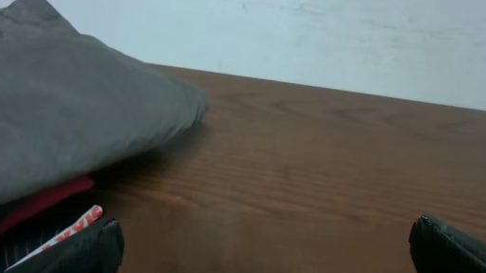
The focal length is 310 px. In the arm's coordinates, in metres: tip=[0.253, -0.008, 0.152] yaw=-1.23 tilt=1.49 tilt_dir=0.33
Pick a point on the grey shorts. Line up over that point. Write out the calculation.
Grey shorts: pixel (49, 124)
Going straight down, the gripper lands: below the image
Error right in the image ≈ -0.141 m
Error up in the image ≈ 0.111 m
Image right, in the arm's axes = (cos(yaw), sin(yaw)) = (cos(-1.23), sin(-1.23)) = (0.334, -0.942)
Image up, in the arm's axes = (-sin(yaw), cos(yaw)) = (0.942, 0.334)
Move = error right · image right + error up · image up = -0.141 · (0.334, -0.942) + 0.111 · (0.942, 0.334) = (0.057, 0.170) m
New position = tip + move = (0.253, -0.008) + (0.057, 0.170) = (0.310, 0.162) m
Length of the move = √(0.057² + 0.170²) = 0.179 m
Lined up to begin with (within 0.02 m)? 0.179 ≥ 0.02, so no
